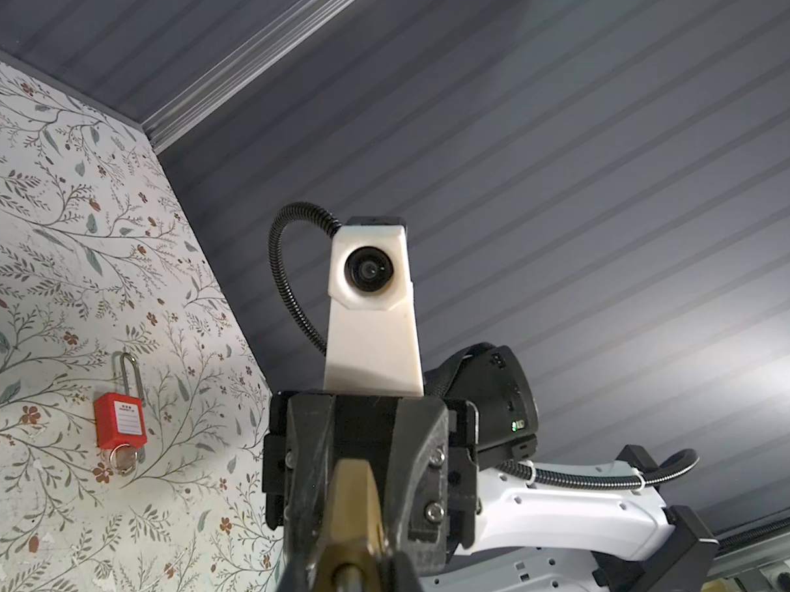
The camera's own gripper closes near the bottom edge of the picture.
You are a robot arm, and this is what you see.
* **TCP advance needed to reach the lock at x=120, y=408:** 28cm
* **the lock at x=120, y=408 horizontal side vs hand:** left
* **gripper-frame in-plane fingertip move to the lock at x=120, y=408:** 21cm to the left, 16cm down
